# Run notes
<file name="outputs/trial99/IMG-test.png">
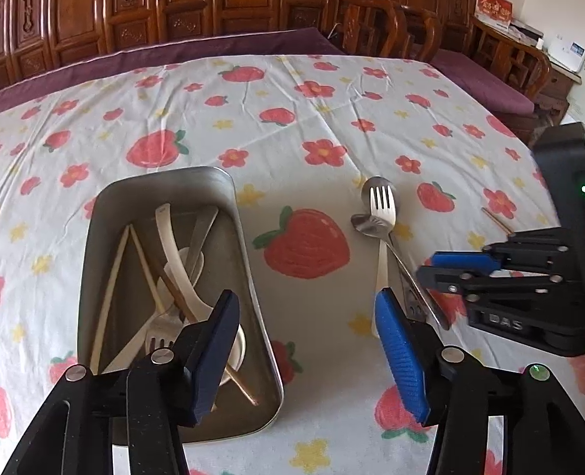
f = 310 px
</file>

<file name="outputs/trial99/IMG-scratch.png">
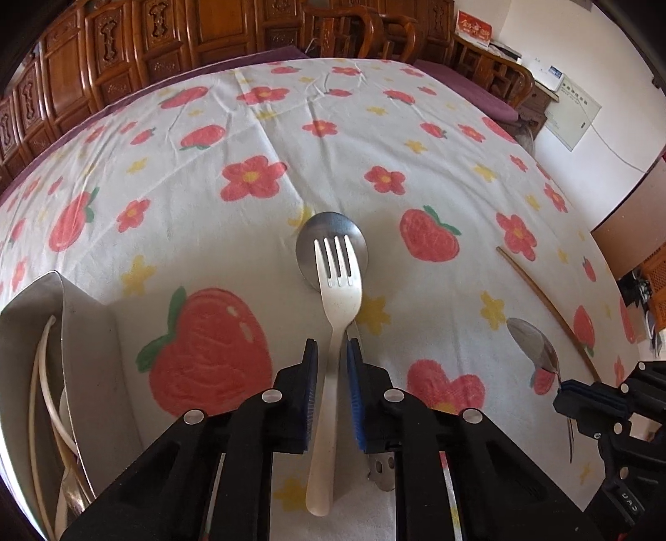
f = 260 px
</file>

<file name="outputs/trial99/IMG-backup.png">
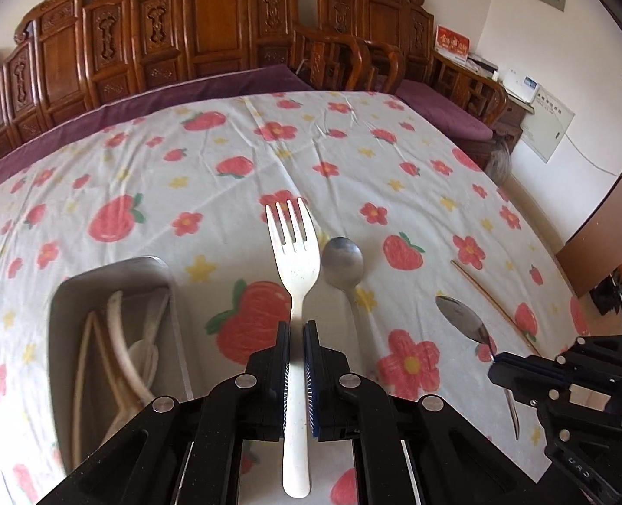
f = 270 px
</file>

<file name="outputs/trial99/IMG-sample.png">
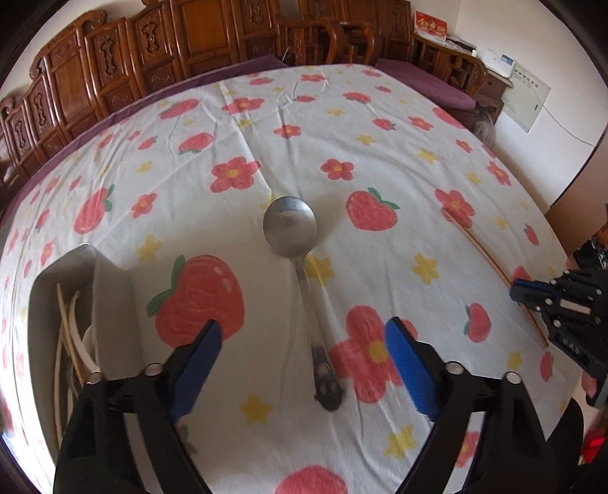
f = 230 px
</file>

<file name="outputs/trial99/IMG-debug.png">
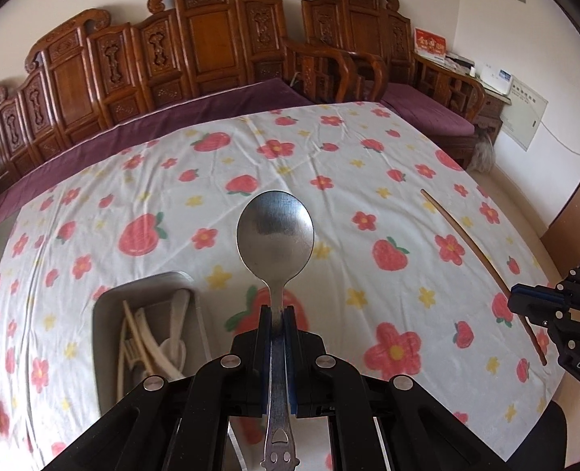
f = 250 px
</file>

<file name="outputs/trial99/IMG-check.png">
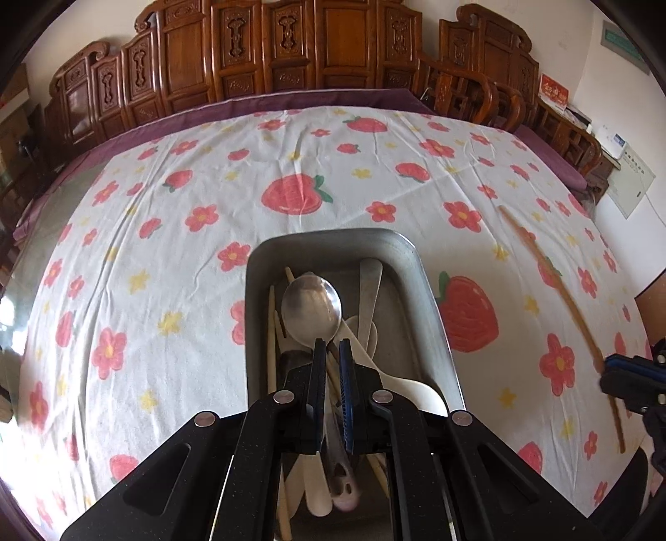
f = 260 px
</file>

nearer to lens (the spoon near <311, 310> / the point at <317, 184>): spoon near <311, 310>
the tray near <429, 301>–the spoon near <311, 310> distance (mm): 79
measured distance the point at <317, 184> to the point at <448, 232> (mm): 168
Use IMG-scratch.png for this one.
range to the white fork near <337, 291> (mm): 137
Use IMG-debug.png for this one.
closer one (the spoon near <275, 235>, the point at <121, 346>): spoon near <275, 235>
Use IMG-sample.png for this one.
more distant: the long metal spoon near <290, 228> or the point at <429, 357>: long metal spoon near <290, 228>
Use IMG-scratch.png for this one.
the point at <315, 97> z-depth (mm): 262
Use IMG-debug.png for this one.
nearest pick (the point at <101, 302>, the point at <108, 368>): point at <108, 368>
